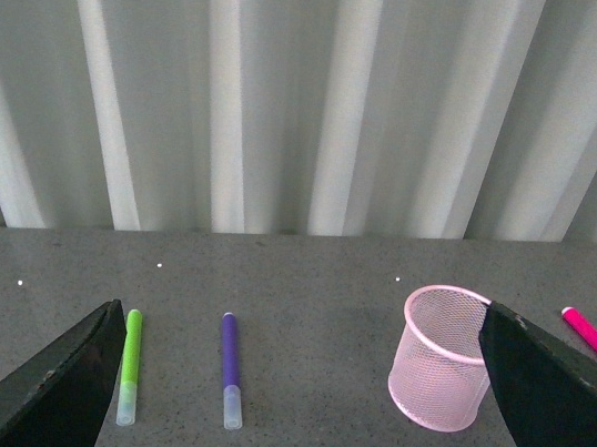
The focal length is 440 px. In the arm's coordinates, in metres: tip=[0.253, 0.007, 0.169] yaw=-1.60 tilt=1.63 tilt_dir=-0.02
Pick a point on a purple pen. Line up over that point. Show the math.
Purple pen: pixel (230, 334)
Spot straight below the gripper: below the image
Offset right in the image ≈ -0.032 m
Offset up in the image ≈ 0.283 m
Image right, in the arm's axes = (cos(yaw), sin(yaw)) = (cos(-1.60), sin(-1.60)) = (-0.029, -1.000)
Image up, in the arm's axes = (-sin(yaw), cos(yaw)) = (1.000, -0.029)
Move = offset right × image right + offset up × image up = -0.032 × (-0.029, -1.000) + 0.283 × (1.000, -0.029) = (0.284, 0.024) m
Target = tip + move = (0.253, 0.007) + (0.284, 0.024) = (0.537, 0.031) m
Length of the move = √(0.284² + 0.024²) = 0.285 m
Already lined up (within 0.02 m)? 0.285 ≥ 0.02, so no
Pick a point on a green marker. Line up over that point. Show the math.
Green marker: pixel (129, 375)
Spot straight below the gripper: below the image
Offset right in the image ≈ -0.124 m
Offset up in the image ≈ 0.224 m
Image right, in the arm's axes = (cos(yaw), sin(yaw)) = (cos(-1.60), sin(-1.60)) = (-0.029, -1.000)
Image up, in the arm's axes = (-sin(yaw), cos(yaw)) = (1.000, -0.029)
Move = offset right × image right + offset up × image up = -0.124 × (-0.029, -1.000) + 0.224 × (1.000, -0.029) = (0.228, 0.118) m
Target = tip + move = (0.253, 0.007) + (0.228, 0.118) = (0.481, 0.125) m
Length of the move = √(0.228² + 0.118²) = 0.257 m
Already lined up (within 0.02 m)? 0.257 ≥ 0.02, so no
